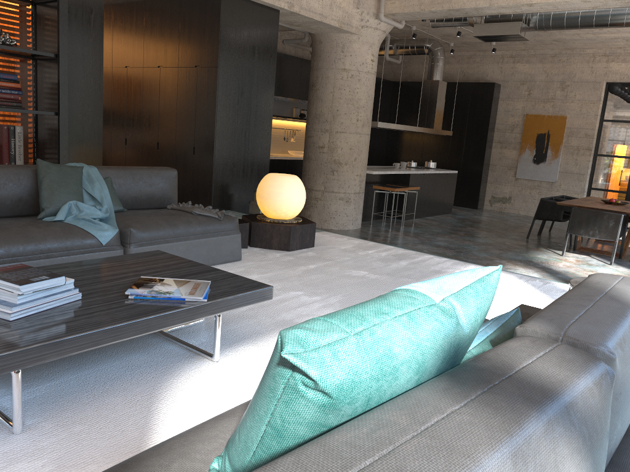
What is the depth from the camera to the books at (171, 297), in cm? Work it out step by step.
Opposite edges: (129, 298), (209, 291)
Actual span across the line of sight ≈ 35.4 cm
Apparent span = √((209 - 129)² + (298 - 291)²) = 80 px
Focal length ≈ 550 px
Depth = focal length · actual span / apparent span = 550 · 35.4 / 80 = 243.4 cm
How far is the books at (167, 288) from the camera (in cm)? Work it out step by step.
Opposite edges: (128, 288), (208, 292)
Actual span across the line of sight ≈ 35.4 cm
Apparent span = √((208 - 128)² + (292 - 288)²) = 80 px
Depth = focal length · actual span / apparent span = 550 · 35.4 / 80 = 243.4 cm
